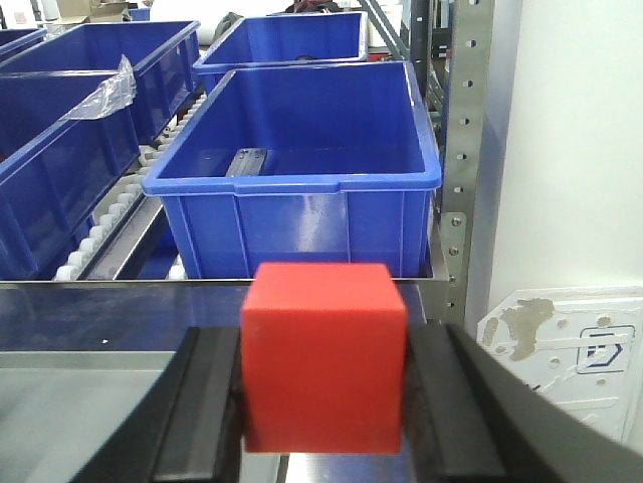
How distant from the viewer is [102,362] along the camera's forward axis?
49.7 cm

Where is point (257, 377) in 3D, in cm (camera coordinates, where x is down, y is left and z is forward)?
(3.0, 1.3, 9.9)

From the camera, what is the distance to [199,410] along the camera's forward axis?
0.09m

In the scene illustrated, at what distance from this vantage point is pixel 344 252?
0.63 m

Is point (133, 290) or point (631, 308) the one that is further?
point (631, 308)

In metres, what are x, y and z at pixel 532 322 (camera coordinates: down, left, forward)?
(0.173, -0.374, 0.884)

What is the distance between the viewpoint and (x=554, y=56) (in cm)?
72.2

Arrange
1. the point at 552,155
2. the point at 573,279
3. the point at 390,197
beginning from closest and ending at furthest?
the point at 390,197
the point at 552,155
the point at 573,279

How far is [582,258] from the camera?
85.1 cm

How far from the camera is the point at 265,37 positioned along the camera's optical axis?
3.925 feet

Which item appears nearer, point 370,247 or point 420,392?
point 420,392

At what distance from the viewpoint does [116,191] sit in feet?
3.16

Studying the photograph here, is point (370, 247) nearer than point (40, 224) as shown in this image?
Yes

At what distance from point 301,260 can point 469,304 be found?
457mm

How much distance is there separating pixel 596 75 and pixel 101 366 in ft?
2.45

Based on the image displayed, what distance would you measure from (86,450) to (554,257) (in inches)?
29.37

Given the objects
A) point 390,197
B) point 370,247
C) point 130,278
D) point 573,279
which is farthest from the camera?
point 573,279

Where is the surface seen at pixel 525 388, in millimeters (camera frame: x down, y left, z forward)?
(28, -35, 86)

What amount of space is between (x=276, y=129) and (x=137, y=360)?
1.947 feet

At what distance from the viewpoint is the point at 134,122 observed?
41.44 inches

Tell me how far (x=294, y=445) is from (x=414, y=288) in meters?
0.51

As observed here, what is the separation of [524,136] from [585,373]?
470mm

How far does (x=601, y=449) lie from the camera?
0.07m
